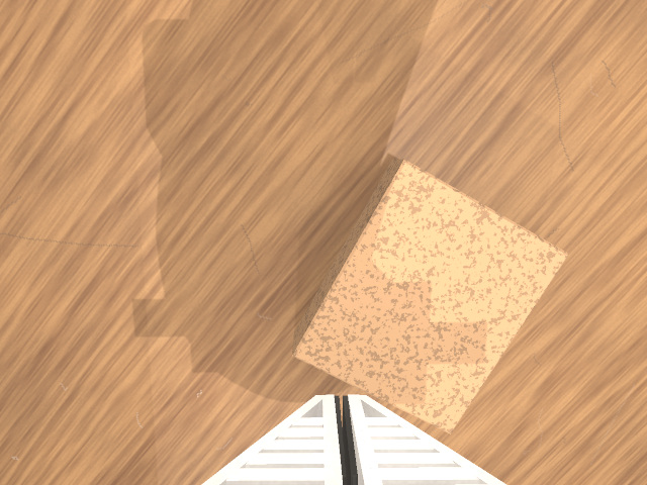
How far away from the viewer does the box located at (x=425, y=296) sit?
a) 90 millimetres
b) 138 millimetres
b
The point at (x=596, y=349): less than 90 millimetres from camera?
a) Yes
b) No
b
camera to the point at (x=280, y=298) distance pls
a) 237 millimetres
b) 158 millimetres
c) 106 millimetres
d) 71 millimetres
b
What is the depth value of the point at (x=95, y=73)?
a) 70 millimetres
b) 35 millimetres
c) 17 millimetres
d) 142 millimetres
d
